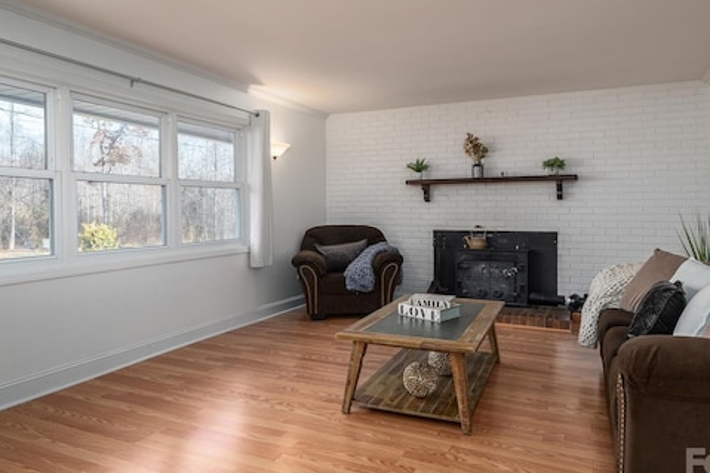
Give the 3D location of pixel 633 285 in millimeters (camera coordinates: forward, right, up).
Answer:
(3052, 1809, -314)

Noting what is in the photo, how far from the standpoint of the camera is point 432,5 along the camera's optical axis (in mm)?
2829

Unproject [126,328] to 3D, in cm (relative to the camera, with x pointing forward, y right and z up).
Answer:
(362, -171, -68)

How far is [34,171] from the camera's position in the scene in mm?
3086

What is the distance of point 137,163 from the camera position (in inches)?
153

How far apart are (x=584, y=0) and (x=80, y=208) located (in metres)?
3.61

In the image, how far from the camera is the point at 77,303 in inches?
129

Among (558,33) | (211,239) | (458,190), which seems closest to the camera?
(558,33)

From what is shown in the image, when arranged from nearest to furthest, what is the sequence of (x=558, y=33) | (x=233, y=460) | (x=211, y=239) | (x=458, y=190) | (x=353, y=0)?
(x=233, y=460) → (x=353, y=0) → (x=558, y=33) → (x=211, y=239) → (x=458, y=190)

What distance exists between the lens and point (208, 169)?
458cm

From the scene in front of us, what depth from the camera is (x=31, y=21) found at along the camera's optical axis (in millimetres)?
2957

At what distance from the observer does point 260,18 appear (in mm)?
3040

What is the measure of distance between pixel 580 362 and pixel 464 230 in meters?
2.38

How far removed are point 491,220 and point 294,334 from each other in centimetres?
265

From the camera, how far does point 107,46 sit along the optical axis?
11.2ft

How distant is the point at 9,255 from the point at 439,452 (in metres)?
2.80

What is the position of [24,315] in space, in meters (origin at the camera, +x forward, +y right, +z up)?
(2.97, -2.02, -0.48)

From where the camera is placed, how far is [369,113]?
19.7ft

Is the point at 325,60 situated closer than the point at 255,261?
Yes

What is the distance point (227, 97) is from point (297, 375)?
8.94 ft

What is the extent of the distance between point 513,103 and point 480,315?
3.19 m

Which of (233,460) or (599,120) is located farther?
(599,120)

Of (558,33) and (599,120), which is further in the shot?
(599,120)
